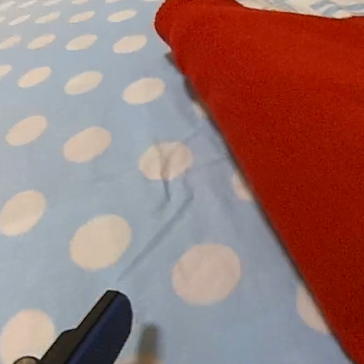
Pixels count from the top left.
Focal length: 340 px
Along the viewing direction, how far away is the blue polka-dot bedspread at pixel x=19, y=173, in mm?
~199 millimetres
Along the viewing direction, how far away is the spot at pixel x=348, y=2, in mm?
~366 millimetres
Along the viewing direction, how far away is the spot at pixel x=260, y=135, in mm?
~159 millimetres
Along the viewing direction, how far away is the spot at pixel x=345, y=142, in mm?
~140 millimetres
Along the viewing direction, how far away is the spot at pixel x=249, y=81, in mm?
~173 millimetres
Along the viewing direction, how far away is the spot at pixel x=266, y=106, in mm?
~163 millimetres
